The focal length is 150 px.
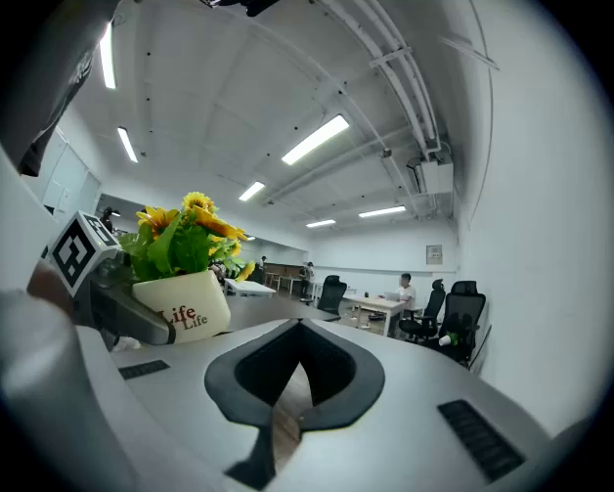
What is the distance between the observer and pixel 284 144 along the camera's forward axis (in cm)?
270.5

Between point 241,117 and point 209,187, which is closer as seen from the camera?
point 241,117

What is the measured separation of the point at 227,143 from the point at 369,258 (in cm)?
531.4

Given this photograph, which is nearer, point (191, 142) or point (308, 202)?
point (191, 142)

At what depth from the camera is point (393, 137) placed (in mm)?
1998

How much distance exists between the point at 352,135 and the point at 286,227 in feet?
14.254

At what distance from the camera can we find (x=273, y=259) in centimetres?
634.7

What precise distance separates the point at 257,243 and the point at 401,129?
640.9 centimetres

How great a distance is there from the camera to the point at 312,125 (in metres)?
2.197

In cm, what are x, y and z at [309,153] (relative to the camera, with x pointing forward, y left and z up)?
(283.7, -5.5, 198.4)

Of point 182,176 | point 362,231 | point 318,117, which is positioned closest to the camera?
point 318,117

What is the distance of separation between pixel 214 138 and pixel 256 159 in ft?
3.640

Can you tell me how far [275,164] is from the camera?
11.012 ft

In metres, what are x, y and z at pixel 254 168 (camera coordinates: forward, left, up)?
(3.548, 1.396, 2.066)

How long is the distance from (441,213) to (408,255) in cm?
174.0

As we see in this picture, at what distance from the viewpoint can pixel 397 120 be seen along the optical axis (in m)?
1.697

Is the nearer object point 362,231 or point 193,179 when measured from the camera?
point 193,179

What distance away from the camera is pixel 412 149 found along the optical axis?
6.282ft

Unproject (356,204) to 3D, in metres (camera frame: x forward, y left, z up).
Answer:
(4.317, -1.519, 1.262)

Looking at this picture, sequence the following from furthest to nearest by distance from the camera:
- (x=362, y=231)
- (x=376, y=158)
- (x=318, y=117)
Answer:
(x=362, y=231)
(x=376, y=158)
(x=318, y=117)

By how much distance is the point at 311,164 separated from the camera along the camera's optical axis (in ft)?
10.410

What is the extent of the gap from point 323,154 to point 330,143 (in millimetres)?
340

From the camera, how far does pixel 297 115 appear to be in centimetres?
203.5
